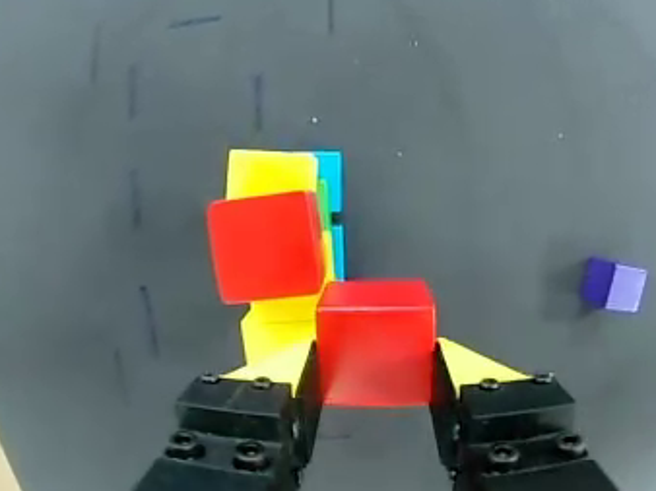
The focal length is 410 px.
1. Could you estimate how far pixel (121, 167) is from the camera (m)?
0.231 meters
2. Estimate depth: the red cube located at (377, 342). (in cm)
10.6 centimeters
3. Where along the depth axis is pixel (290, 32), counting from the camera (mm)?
218 millimeters
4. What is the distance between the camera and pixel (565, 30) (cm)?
21.2 centimeters
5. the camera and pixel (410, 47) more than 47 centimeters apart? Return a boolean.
false
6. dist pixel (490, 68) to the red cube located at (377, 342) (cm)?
19.3 centimeters
